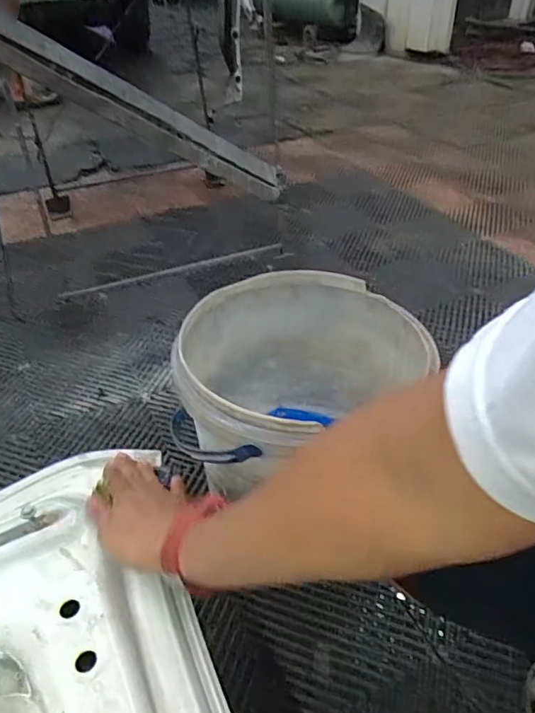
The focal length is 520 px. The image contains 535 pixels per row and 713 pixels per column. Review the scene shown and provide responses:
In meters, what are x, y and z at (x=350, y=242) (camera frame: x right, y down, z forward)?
(0.219, -0.298, 1.388)

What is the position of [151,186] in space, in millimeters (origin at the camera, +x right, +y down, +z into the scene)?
(-372, -543, 1682)

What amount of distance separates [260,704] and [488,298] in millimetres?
971

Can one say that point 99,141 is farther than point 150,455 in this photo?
Yes

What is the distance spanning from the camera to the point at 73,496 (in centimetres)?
55.0

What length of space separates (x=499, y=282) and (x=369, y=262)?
12.10 inches

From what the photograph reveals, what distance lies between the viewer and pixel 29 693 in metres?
0.409

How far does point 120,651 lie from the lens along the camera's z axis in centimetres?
42.3

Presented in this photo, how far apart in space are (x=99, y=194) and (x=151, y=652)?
1.477 m

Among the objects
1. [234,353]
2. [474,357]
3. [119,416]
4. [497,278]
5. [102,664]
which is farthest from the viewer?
[497,278]

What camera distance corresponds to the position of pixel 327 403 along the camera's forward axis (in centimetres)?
81.9

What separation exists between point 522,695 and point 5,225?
1.642 metres

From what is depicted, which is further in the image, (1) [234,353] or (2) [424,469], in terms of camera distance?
(1) [234,353]

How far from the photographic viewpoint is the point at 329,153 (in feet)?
6.200

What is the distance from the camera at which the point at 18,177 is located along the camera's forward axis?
1.835m

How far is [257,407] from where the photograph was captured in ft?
2.692

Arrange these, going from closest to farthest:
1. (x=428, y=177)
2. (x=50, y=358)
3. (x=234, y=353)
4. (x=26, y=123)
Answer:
(x=234, y=353) → (x=50, y=358) → (x=26, y=123) → (x=428, y=177)

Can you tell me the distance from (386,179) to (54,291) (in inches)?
43.23

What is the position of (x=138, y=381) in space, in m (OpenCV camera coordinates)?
(-0.252, 0.049, 1.010)

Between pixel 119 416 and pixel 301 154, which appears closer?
pixel 119 416

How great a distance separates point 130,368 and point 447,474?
86.6 cm

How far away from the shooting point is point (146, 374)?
1024 mm

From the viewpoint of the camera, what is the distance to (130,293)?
1235 mm
